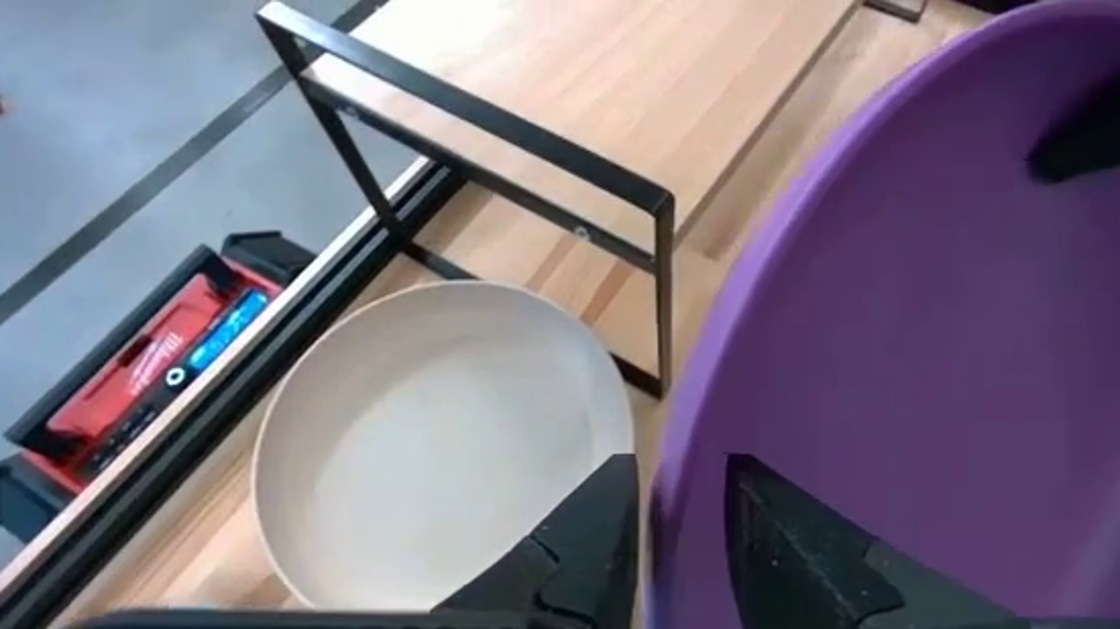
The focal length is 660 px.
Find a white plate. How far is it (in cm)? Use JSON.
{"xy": [446, 418], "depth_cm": 38.4}
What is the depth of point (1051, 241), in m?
0.163
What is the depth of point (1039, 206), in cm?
15.5
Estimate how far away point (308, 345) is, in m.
0.403
